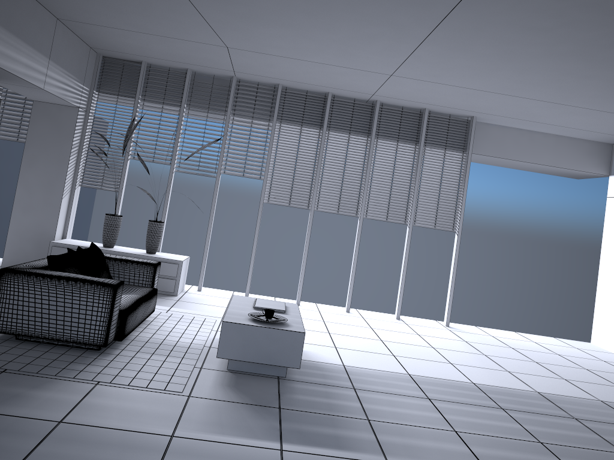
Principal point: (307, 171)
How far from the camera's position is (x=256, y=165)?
24.9ft

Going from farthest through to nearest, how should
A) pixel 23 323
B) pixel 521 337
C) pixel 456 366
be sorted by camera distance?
pixel 521 337 → pixel 456 366 → pixel 23 323

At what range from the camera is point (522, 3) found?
3.85 m

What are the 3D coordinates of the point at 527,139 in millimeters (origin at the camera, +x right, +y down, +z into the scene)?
(3374, -482, 8092)

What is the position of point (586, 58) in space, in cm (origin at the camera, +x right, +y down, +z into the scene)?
(252, -101, 476)

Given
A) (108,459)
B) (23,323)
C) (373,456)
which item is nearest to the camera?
(108,459)

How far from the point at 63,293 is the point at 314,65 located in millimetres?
3748

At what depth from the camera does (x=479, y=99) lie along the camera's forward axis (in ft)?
22.0

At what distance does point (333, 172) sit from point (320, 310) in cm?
195

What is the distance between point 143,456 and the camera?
2621 mm

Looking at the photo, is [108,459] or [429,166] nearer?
[108,459]

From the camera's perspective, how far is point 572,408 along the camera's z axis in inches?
178

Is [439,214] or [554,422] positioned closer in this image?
[554,422]

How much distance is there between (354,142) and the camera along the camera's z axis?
7.70m

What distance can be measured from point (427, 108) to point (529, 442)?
4.94m

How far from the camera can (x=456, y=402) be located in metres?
4.19

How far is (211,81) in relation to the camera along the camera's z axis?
782 cm

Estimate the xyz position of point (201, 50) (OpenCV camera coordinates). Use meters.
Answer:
(-1.28, -1.48, 6.42)

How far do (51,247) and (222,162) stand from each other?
7.94ft

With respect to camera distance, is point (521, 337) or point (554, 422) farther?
point (521, 337)

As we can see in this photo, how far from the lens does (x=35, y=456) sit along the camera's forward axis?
2.47 meters

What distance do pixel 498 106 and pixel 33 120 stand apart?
6.16 m

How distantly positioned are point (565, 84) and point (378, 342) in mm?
3437
